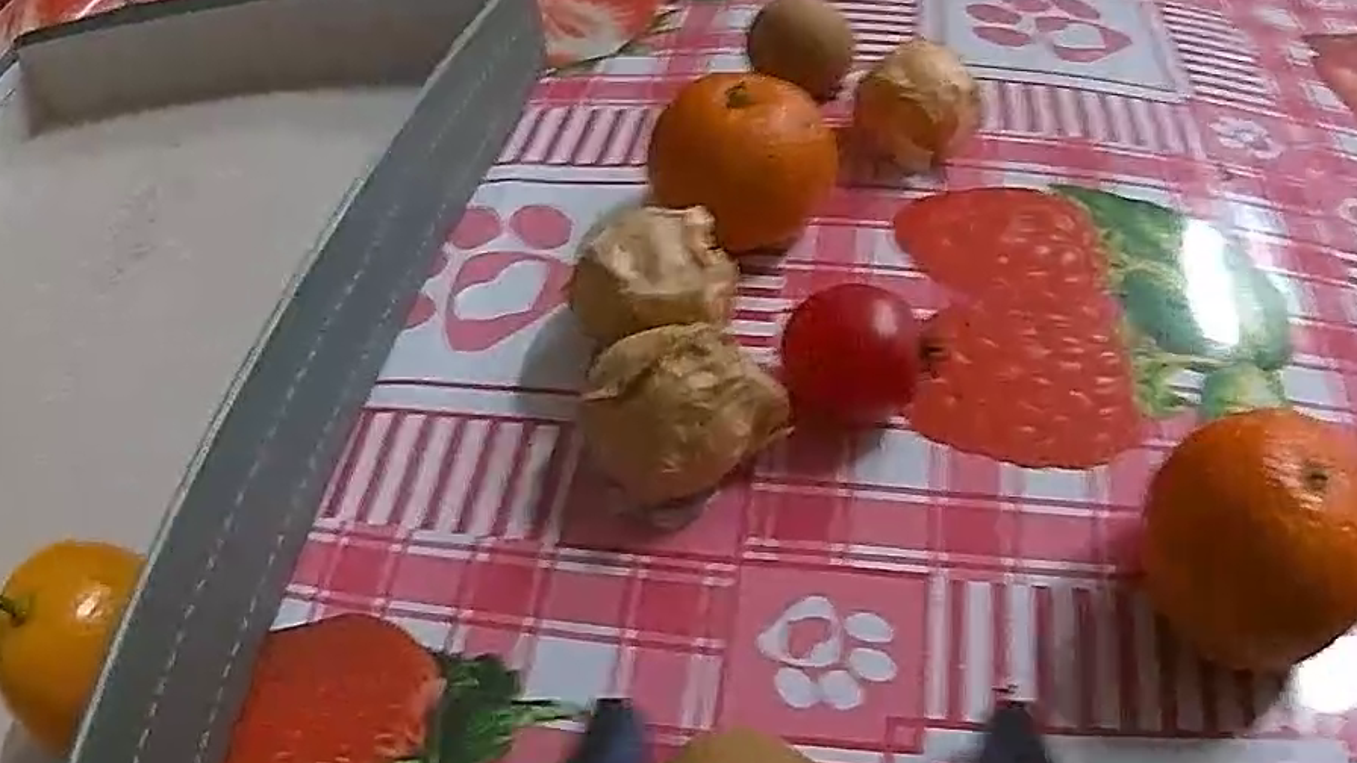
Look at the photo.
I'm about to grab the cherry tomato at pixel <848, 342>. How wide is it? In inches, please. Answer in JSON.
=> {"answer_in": 0.9}
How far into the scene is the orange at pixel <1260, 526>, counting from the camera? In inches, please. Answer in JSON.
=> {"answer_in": 4.5}
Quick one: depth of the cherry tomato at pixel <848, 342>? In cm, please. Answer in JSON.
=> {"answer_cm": 14.6}
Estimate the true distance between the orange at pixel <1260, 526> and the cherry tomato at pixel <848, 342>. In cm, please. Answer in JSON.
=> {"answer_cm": 6.9}
